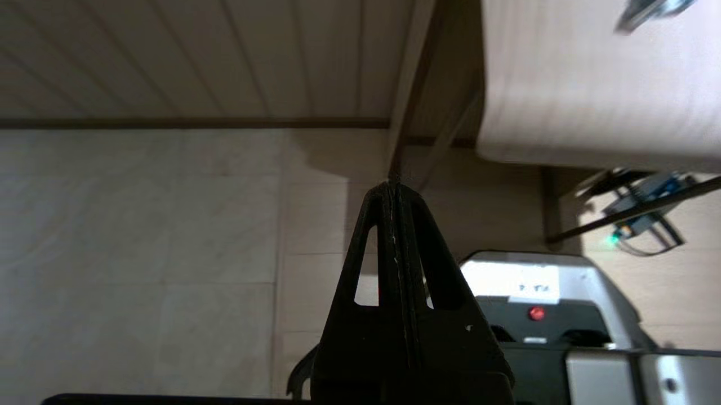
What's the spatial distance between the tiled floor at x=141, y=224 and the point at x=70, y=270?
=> 228 millimeters
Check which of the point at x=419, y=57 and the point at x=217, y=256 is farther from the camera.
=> the point at x=217, y=256
